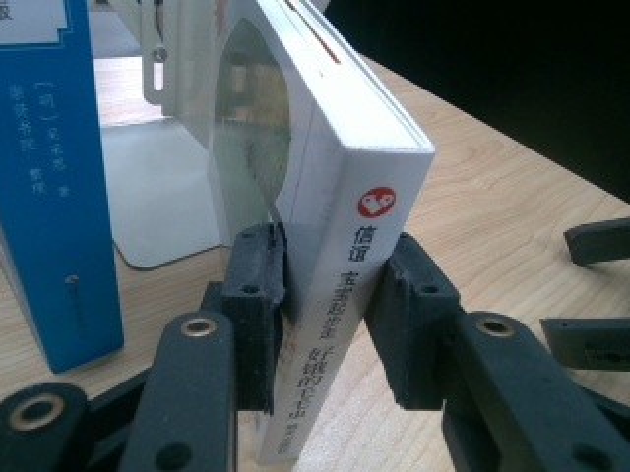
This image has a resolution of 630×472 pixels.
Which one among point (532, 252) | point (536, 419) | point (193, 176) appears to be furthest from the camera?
point (532, 252)

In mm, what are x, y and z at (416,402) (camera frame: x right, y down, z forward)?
(19, 31, 81)

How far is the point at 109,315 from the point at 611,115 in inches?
33.87

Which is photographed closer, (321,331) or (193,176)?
(321,331)

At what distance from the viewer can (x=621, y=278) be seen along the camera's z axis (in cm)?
28.7

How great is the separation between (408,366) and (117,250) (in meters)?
0.170

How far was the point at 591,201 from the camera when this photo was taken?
360mm

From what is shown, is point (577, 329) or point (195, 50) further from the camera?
point (195, 50)

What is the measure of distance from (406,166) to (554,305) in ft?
0.725

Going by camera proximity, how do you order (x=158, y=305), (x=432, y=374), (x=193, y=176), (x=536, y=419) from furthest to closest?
1. (x=193, y=176)
2. (x=158, y=305)
3. (x=432, y=374)
4. (x=536, y=419)

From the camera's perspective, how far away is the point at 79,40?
0.290 ft

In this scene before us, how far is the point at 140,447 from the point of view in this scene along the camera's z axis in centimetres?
4.7

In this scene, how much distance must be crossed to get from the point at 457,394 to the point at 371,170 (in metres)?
0.040

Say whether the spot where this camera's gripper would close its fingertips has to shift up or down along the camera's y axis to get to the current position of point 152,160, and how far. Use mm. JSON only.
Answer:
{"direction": "up", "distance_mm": 55}

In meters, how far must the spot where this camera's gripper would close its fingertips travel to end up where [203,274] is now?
0.107

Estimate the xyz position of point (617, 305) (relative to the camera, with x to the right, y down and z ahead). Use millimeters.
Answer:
(175, 41, 264)

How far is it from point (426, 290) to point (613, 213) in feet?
1.144

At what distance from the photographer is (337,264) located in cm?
8.2

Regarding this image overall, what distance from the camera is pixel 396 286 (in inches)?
3.16

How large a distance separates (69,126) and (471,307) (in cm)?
20.6

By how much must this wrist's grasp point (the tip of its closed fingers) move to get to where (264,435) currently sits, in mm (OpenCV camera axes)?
(-14, 50, 8)

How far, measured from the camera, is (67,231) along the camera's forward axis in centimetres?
11.6

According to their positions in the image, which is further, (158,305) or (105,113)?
(105,113)

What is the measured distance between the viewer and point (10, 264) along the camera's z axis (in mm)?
122

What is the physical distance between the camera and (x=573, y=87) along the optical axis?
2.679ft

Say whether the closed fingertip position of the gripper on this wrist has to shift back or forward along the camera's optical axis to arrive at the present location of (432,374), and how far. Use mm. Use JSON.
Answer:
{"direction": "back", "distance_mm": 34}

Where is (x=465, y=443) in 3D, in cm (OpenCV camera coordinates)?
(2.3, 3.2, 6.8)
